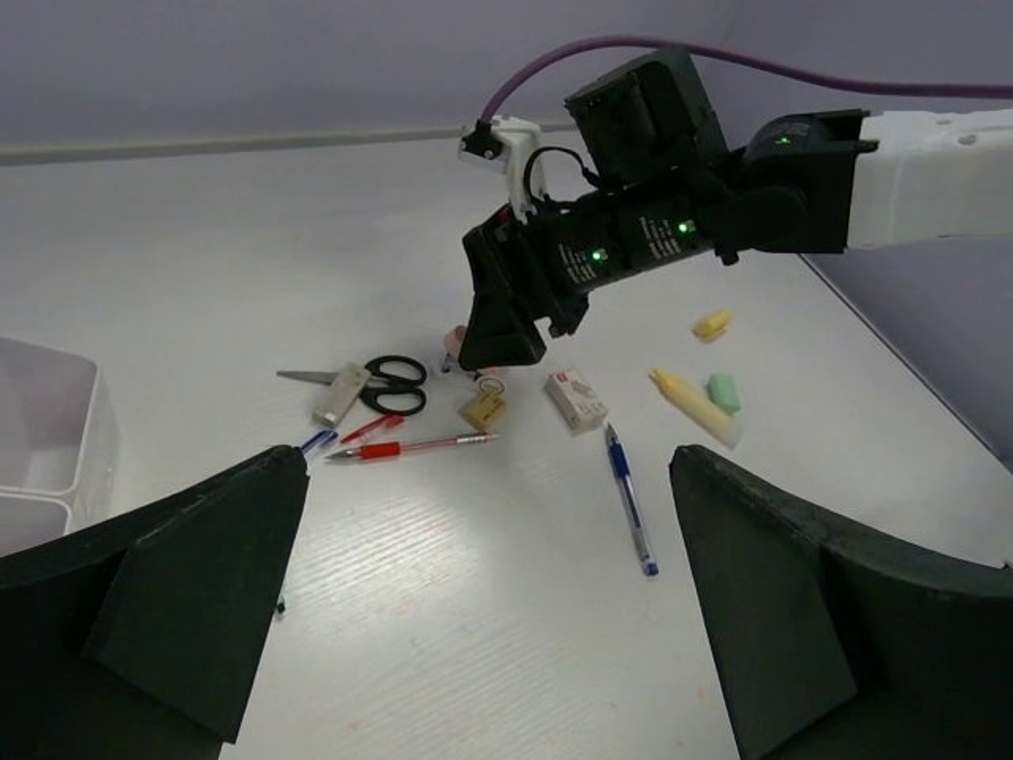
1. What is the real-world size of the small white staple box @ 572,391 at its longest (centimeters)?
5.8
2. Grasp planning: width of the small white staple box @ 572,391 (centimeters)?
3.4
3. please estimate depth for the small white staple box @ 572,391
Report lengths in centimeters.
53.8
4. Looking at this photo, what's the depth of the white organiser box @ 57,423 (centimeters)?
38.4
